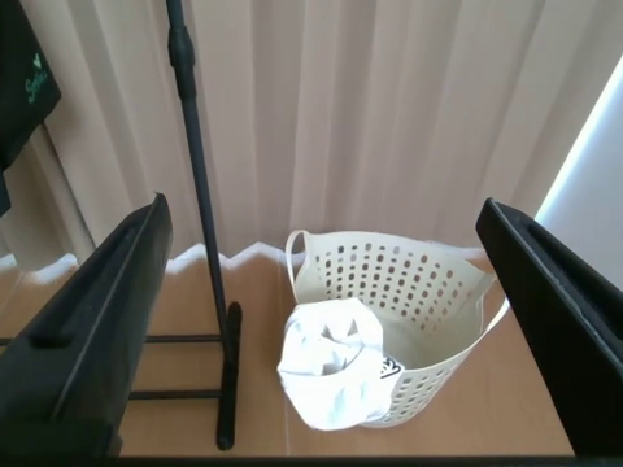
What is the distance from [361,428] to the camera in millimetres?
1018

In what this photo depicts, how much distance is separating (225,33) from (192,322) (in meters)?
0.793

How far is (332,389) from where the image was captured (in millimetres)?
773

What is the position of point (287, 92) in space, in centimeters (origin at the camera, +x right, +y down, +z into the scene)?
(-6.1, -35.5, 105.1)

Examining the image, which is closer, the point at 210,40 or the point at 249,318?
the point at 210,40

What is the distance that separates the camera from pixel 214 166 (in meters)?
1.153

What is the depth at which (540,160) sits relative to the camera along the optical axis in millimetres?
1268

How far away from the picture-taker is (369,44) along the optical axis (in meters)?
0.991

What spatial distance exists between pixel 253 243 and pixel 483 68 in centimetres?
85.5

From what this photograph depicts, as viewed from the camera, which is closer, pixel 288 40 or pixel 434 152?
pixel 288 40

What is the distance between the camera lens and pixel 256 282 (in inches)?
53.51

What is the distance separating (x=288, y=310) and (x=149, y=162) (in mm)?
591

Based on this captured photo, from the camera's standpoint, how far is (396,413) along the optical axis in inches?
36.15

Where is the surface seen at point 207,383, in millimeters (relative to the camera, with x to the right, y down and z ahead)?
(-276, 396, 1085)

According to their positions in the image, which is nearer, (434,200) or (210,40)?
(210,40)

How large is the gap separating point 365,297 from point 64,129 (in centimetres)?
91.7

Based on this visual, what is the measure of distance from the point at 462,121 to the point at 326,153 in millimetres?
384

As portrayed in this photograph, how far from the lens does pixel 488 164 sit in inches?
49.66

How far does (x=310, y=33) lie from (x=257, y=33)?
0.408 ft

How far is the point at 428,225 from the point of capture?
142.7 cm

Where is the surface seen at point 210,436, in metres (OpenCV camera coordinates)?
(-0.242, 0.489, 0.985)
